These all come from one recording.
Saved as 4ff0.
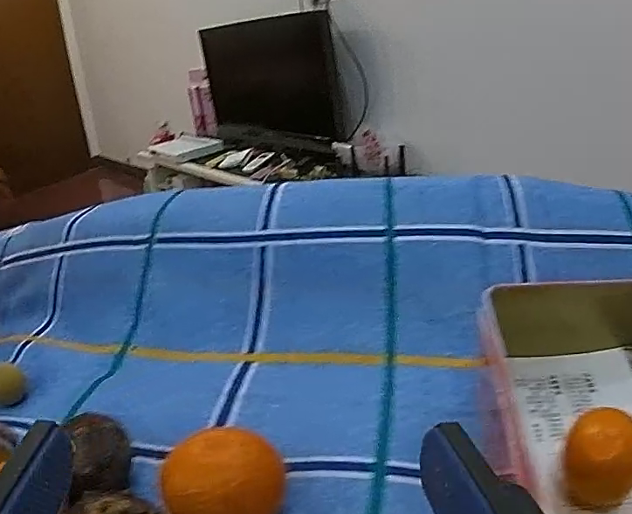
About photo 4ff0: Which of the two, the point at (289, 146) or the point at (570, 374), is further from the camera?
The point at (289, 146)
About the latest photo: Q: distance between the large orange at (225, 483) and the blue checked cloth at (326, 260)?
Roughly 16.9 cm
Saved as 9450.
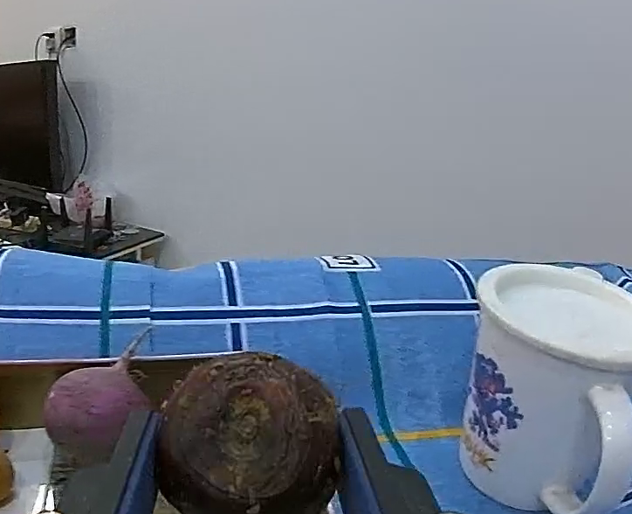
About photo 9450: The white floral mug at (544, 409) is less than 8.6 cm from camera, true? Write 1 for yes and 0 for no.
0
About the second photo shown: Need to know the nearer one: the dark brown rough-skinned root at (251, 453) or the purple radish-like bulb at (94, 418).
The dark brown rough-skinned root
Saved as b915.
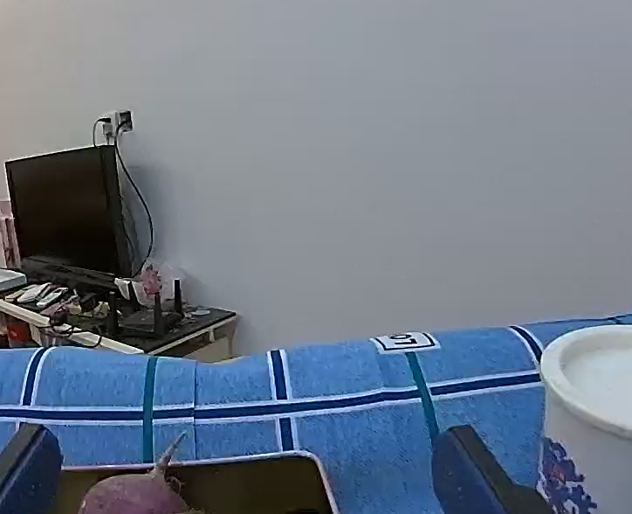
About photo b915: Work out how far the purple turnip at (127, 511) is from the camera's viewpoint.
Roughly 18.8 cm
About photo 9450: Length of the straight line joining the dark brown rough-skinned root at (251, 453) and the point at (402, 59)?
Roughly 116.8 cm
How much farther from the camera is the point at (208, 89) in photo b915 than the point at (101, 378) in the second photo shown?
128.8 cm
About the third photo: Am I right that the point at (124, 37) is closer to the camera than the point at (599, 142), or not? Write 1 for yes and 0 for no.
0
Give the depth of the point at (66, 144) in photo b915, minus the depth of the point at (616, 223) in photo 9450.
96.3 cm
